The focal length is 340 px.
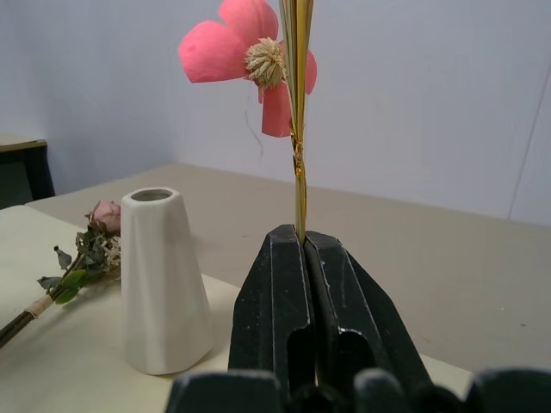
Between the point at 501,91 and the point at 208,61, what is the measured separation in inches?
23.47

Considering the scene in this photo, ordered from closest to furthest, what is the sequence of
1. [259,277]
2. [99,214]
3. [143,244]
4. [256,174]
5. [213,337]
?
[259,277] → [143,244] → [213,337] → [99,214] → [256,174]

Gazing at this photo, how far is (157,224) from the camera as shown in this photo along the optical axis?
0.244 meters

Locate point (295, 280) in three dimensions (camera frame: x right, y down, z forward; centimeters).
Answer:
(0.5, 1.5, 6.7)

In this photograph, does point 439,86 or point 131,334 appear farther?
point 439,86

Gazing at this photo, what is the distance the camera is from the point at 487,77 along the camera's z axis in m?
0.538

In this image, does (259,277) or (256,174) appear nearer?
(259,277)

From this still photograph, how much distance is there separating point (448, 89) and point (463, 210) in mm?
215

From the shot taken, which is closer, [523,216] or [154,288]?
[154,288]

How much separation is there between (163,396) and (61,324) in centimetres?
14.6

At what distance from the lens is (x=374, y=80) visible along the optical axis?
2.056ft

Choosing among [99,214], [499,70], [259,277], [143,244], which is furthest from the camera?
[499,70]

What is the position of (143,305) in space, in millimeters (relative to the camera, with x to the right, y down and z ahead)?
(-96, 75, 255)

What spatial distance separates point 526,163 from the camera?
543mm

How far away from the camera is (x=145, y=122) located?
3.032 ft

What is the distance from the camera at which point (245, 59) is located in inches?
4.05

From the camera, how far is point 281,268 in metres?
0.070

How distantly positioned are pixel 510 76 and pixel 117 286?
2.090ft

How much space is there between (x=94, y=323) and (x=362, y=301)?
1.130ft

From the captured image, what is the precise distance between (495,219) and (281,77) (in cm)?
62.2

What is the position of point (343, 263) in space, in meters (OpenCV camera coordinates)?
(0.016, 0.012, 0.073)

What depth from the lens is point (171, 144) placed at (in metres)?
0.908

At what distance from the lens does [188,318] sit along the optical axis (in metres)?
0.267
